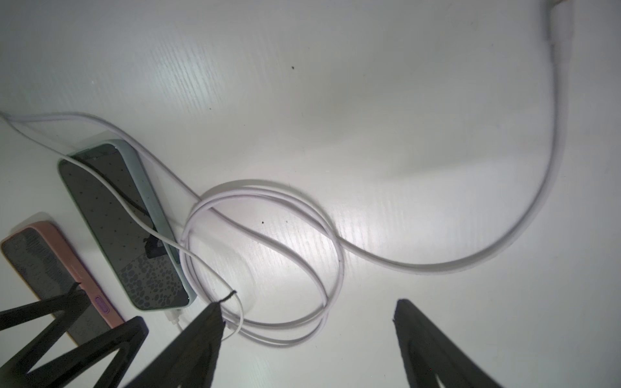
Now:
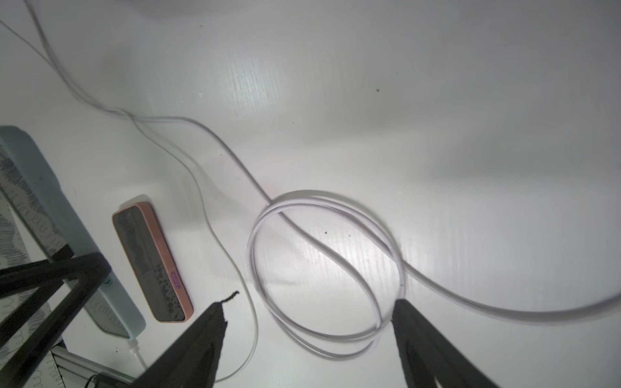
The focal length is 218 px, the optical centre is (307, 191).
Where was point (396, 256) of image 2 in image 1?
[331, 234]
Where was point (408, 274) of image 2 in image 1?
[344, 249]
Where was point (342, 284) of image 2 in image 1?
[286, 271]
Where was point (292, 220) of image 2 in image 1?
[225, 214]
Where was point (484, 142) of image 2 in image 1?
[396, 113]
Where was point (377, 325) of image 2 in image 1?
[324, 303]
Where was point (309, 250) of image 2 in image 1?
[248, 243]
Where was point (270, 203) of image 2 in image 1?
[198, 199]
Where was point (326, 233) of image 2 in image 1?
[263, 222]
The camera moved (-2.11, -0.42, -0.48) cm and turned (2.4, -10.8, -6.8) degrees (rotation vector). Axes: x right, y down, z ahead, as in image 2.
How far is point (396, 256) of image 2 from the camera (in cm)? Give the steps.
Match in image 1: (331, 234)
Lens distortion: small
Without the rotation = (331, 234) rotated by (-2.4, 10.8, 6.8) degrees = (368, 251)
Disparity in x = 368 - 396 = -28 px
Pixels from centre = 368 - 307 = 61 px
Depth = (focal length * move right - pixels from centre * move ahead) / disparity = (218 * (-2.11) - 61 * (-0.48)) / (-28) = (-459.98 - (-29.28)) / (-28) = -430.7 / (-28) = 15.4 cm
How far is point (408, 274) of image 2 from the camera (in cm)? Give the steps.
Match in image 1: (344, 249)
Lens distortion: small
Without the rotation = (344, 249) rotated by (-2.4, 10.8, 6.8) degrees = (381, 269)
Disparity in x = 381 - 408 = -27 px
Pixels from centre = 381 - 307 = 74 px
Depth = (focal length * move right - pixels from centre * move ahead) / disparity = (218 * (-2.11) - 74 * (-0.48)) / (-27) = (-459.98 - (-35.52)) / (-27) = -424.46 / (-27) = 15.7 cm
